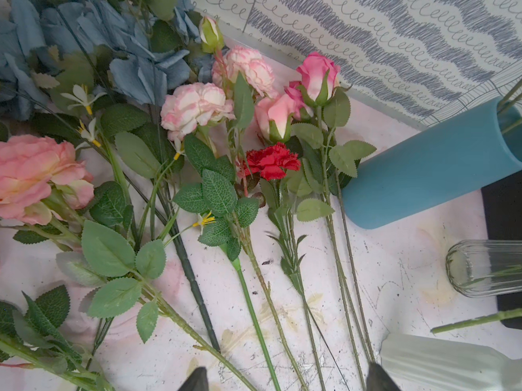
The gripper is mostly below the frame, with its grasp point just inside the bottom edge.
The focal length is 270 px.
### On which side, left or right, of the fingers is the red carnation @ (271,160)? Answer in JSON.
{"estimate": "left"}

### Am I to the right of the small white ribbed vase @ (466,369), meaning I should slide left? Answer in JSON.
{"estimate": false}

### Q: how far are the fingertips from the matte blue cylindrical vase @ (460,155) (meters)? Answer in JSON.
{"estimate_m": 0.27}

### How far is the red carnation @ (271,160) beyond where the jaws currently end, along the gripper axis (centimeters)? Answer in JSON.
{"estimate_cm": 24}

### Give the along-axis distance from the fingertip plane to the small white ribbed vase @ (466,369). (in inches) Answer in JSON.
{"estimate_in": 5}

